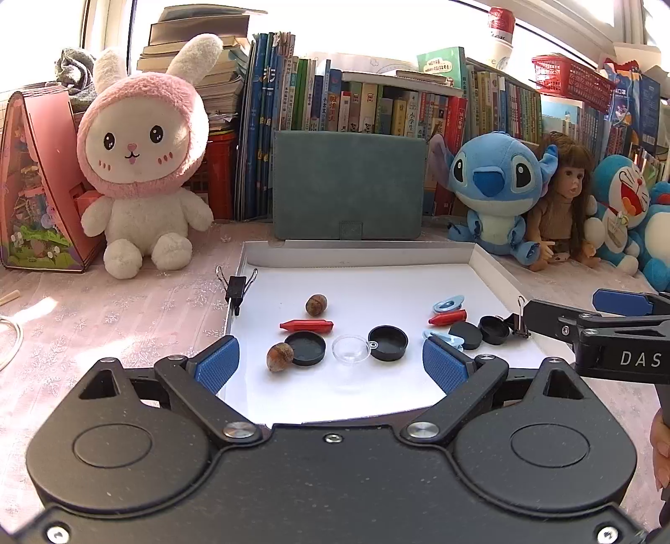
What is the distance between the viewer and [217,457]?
0.163 ft

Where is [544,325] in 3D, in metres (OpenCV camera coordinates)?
(0.120, 0.035, 0.146)

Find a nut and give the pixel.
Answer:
(279, 357)

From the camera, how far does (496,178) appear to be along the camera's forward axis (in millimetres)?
371

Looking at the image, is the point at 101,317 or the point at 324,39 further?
the point at 324,39

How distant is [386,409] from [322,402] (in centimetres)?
4.6

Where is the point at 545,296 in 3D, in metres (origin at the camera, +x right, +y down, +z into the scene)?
(0.289, 0.045, 0.353)

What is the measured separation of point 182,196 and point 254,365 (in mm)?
239

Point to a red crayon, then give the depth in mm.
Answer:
[307, 325], 262 mm

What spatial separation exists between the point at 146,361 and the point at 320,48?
657mm

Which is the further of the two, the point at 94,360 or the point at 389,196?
the point at 389,196

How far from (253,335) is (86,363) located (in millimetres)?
156

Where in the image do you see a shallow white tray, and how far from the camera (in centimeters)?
(494, 272), 35.1 centimeters

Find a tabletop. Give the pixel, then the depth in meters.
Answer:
(126, 310), 0.260 meters

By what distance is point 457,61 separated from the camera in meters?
0.427

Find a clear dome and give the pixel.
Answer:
(351, 350)

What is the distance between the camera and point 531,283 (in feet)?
1.244

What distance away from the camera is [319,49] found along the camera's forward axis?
1.835 feet

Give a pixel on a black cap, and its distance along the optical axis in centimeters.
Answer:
(309, 348), 24.8 centimeters

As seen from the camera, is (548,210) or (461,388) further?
(548,210)

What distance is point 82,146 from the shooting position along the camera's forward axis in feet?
0.802

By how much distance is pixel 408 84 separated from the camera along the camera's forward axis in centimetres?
42.7

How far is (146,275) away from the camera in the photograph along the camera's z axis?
0.316m
